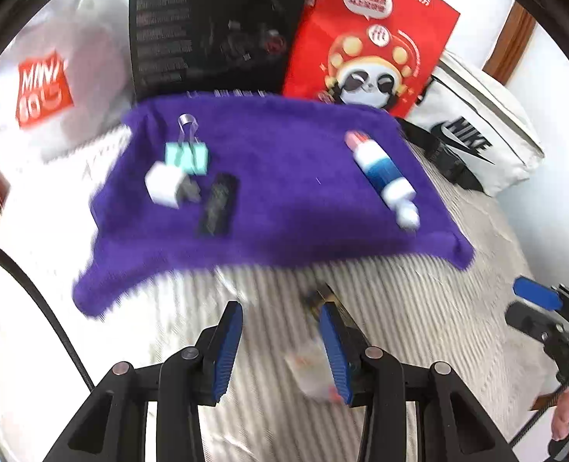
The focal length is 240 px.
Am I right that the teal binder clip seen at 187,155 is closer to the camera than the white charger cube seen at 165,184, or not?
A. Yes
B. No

B

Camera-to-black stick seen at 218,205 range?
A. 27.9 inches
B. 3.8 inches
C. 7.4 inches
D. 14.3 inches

C

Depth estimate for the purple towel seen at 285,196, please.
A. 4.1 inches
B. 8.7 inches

B

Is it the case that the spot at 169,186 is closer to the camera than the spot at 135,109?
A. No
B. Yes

B

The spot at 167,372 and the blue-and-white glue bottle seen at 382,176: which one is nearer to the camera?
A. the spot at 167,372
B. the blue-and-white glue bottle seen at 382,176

A

